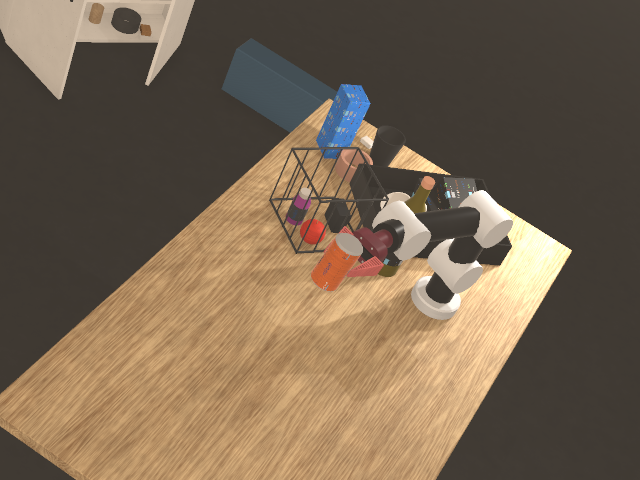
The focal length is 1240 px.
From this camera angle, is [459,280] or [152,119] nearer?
[459,280]

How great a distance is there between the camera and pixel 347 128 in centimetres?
333.6

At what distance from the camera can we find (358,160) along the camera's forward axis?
3410 millimetres

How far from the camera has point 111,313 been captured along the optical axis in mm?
2731

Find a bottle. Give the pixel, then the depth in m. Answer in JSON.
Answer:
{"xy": [299, 207], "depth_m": 3.114}

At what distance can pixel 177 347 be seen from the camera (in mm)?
2727

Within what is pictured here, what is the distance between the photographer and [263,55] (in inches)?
195.25

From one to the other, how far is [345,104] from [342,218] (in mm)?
333

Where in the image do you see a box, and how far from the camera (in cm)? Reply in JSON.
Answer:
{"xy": [337, 215], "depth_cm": 315.3}

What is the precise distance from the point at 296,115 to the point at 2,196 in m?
1.283

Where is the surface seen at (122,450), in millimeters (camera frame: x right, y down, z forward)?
(-395, 421, 2483)

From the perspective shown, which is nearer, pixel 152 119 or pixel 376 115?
pixel 152 119

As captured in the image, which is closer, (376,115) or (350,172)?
(350,172)

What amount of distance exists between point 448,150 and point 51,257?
6.367ft

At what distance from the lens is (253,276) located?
2.969 meters

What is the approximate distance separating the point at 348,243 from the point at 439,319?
0.561m

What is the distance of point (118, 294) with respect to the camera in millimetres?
2778

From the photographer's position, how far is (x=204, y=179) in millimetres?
4634

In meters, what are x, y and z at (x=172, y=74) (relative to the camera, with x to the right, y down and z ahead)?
(-0.597, -0.669, 5.028)
